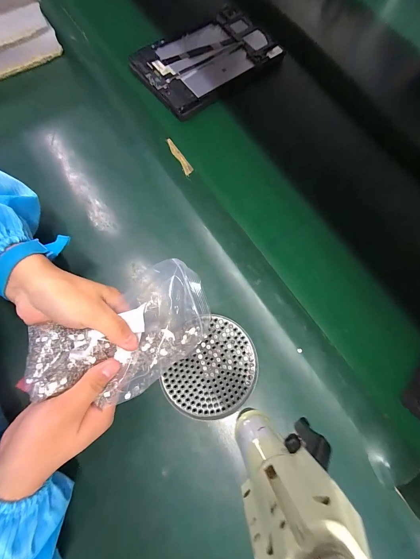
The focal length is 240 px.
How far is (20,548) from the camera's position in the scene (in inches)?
7.31

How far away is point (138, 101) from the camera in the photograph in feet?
1.358

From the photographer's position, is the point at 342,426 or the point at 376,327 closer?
the point at 342,426

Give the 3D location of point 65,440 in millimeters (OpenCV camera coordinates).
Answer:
(-115, 128, 200)

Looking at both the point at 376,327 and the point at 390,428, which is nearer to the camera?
the point at 390,428

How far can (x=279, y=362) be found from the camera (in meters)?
0.303

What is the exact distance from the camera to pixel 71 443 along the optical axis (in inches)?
7.98

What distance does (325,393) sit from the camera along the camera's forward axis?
0.953 ft

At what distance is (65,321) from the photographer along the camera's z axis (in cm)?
22.0

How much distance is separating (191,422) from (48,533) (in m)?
0.143

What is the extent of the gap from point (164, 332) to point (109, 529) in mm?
209

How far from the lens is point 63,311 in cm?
21.7

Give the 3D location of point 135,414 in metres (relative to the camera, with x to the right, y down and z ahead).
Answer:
(-0.086, 0.156, 0.287)

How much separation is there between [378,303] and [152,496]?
40.1 centimetres

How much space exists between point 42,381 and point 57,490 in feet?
0.336

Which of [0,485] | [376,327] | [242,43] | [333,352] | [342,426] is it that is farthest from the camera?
[242,43]

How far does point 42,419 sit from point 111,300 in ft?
0.355

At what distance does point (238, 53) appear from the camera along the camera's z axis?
40.9 cm

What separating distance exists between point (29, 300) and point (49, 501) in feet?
0.568

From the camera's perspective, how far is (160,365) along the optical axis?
260 millimetres

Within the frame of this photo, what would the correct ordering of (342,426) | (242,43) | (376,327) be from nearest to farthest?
(342,426) < (376,327) < (242,43)

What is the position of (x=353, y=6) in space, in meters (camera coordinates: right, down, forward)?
(0.385, -0.731, 0.621)

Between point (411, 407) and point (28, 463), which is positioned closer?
point (28, 463)
